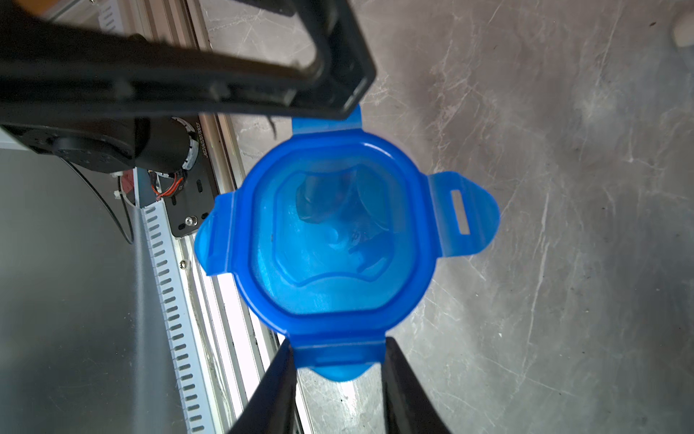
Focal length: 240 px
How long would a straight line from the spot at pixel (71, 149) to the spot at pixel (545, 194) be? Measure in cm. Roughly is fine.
approx 40cm
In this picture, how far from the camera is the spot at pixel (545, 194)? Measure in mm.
The spot at pixel (545, 194) sits about 218mm away.
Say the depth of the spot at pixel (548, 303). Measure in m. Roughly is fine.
0.21m from the camera.
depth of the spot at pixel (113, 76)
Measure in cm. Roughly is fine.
Estimated at 4cm.
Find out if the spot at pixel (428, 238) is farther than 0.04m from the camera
yes
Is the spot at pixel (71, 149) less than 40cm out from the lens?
yes
